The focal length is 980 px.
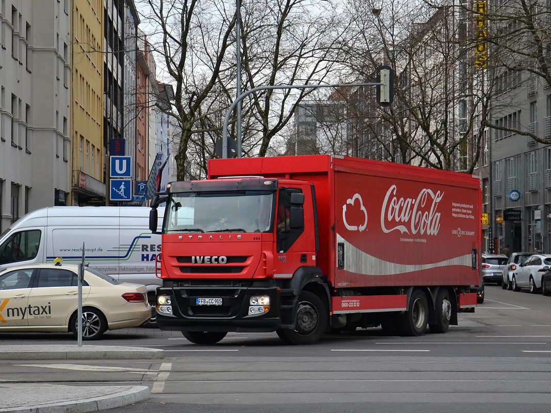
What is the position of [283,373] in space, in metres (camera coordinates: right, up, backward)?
(0.10, -2.01, -11.73)

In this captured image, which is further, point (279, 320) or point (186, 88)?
point (186, 88)

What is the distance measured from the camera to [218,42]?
3632 centimetres

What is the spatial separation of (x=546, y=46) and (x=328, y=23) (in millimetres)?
11133

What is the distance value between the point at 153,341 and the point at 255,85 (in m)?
23.3

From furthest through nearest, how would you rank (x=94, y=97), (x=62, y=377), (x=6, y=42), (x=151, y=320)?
(x=94, y=97), (x=6, y=42), (x=151, y=320), (x=62, y=377)

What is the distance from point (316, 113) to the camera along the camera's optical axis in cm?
4693

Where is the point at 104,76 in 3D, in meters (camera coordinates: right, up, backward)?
(-10.79, 8.24, -61.70)

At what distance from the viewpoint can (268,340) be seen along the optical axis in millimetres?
17516

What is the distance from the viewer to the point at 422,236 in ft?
61.2

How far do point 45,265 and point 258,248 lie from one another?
15.4ft

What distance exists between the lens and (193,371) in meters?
12.0

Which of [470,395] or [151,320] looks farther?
[151,320]

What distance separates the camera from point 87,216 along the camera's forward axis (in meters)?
21.0

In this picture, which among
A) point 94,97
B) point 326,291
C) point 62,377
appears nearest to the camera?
point 62,377

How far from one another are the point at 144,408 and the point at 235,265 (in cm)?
633

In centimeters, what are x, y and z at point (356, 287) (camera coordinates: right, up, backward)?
(138, -139, -1673)

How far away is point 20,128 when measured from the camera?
37.1 meters

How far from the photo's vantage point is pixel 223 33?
119 ft

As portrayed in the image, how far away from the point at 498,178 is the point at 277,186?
53156 millimetres

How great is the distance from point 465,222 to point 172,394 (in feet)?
38.0

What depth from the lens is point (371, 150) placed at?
58.6 metres
